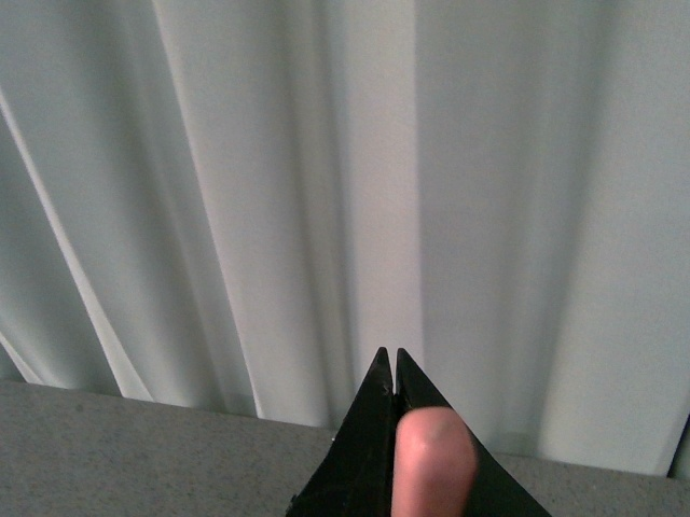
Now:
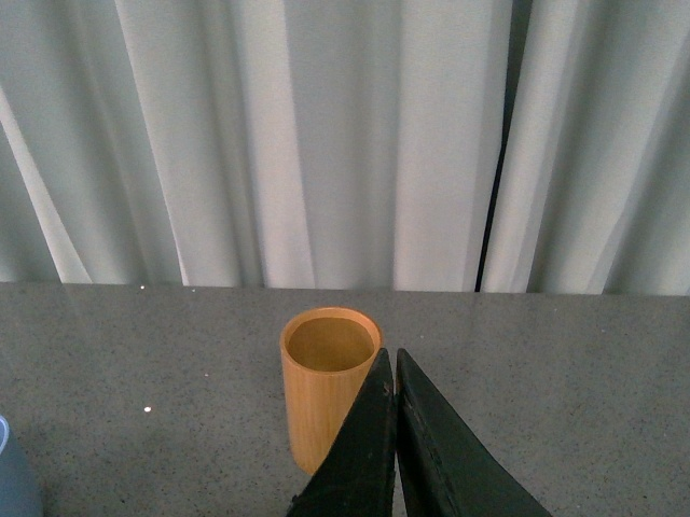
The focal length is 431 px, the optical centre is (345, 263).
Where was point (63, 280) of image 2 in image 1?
[124, 395]
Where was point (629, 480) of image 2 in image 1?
out of view
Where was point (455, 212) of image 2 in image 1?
[662, 370]
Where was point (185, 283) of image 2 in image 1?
[261, 416]
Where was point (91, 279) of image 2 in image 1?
[152, 398]
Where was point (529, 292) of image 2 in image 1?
out of view
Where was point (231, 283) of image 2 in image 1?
[316, 422]
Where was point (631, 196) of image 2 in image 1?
out of view
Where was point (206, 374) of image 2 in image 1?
out of view
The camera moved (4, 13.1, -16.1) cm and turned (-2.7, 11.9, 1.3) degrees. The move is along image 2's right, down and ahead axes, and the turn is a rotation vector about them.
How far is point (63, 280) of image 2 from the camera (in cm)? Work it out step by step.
Match in image 1: (124, 395)
Lens distortion: small
Corrected for the turn = (124, 395) rotated by (2.7, -11.9, -1.3) degrees = (3, 397)
Disparity in y = 397 - 280 = 117 px
Pixels from centre = 397 - 263 = 134 px
Depth = (focal length × move down - pixels from centre × move ahead) / disparity = (431 × 13.1 - 134 × (-16.1)) / 117 = (5646.1 - (-2157.4)) / 117 = 7803.5 / 117 = 66.7 cm
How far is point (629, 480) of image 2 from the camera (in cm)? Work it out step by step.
Match in image 1: out of view, so can't triangulate
Estimated depth ≈ 36.8 cm
